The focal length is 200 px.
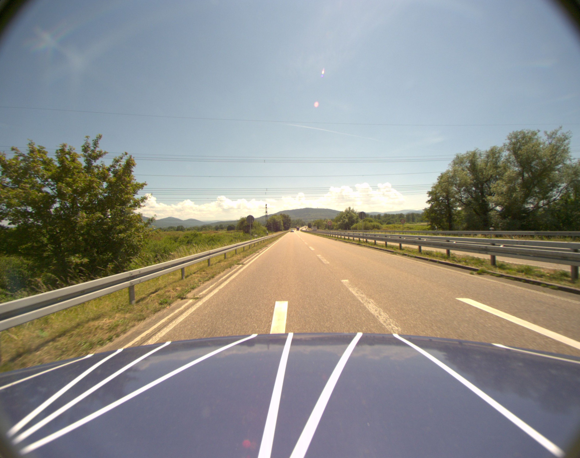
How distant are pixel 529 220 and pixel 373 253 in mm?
34237

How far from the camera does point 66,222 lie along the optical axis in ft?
21.2

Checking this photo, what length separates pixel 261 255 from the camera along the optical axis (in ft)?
42.4

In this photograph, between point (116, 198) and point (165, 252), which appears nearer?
point (116, 198)

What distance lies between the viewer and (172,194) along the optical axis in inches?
1864

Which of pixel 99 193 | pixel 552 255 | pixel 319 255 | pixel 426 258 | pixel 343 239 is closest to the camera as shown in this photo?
pixel 552 255

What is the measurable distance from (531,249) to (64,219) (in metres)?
14.5

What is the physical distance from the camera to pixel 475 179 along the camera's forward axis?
32125 mm

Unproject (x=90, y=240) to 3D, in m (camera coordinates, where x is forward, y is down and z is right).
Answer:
(6.87, 0.33, -6.75)

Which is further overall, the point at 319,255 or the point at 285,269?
the point at 319,255

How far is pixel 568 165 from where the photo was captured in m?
27.0

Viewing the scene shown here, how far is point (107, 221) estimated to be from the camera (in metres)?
8.07

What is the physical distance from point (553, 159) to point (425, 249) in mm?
28361

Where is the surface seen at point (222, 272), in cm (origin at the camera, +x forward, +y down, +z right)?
(786, 158, -263)

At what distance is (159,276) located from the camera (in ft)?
16.8

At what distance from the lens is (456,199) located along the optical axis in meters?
33.6

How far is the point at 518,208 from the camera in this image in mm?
29357

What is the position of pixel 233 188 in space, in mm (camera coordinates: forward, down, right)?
(43994, -9249, -12443)

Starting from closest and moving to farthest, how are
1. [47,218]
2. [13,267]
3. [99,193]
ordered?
[47,218] → [99,193] → [13,267]

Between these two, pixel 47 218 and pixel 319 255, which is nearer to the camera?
pixel 47 218

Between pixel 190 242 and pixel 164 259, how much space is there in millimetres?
17937

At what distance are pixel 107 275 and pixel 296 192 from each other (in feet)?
160

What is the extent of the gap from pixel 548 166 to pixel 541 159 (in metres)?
1.20
